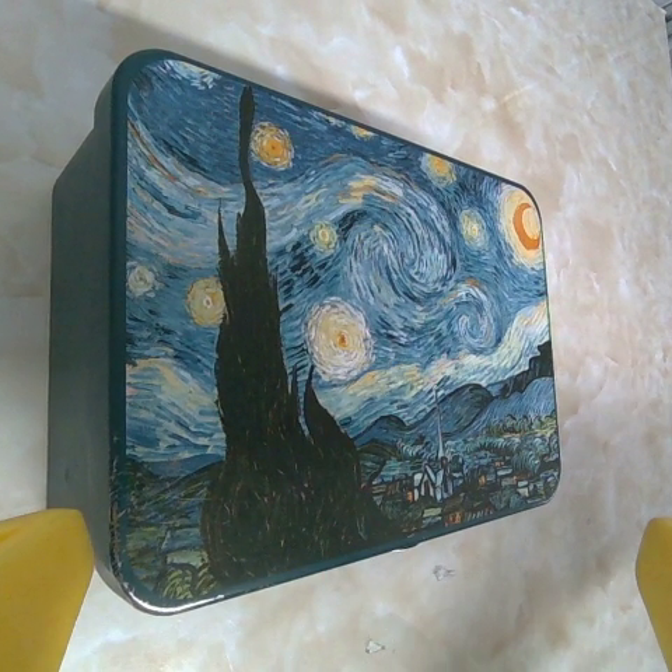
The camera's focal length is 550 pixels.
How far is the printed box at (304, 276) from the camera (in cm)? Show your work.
Real span ≈ 12.6 cm
Opposite edges: (304, 104), (304, 574)
Span in pixels = 574 − 104 = 470 px
Depth = focal length × real span ÷ span in pixels = 550 × 12.6 ÷ 470 = 14.7 cm
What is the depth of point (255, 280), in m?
0.138
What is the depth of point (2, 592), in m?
0.073
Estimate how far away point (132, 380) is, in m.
0.116
